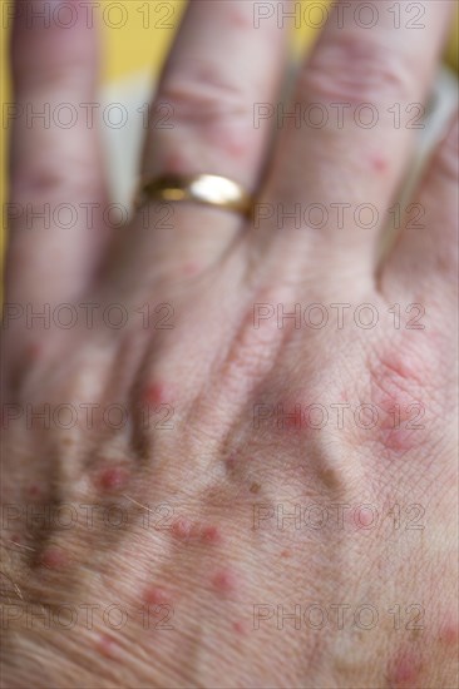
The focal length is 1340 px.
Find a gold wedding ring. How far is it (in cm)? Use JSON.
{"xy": [197, 192], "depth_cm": 26.4}
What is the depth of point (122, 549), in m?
0.225
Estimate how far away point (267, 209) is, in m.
0.259
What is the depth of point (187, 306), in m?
0.252
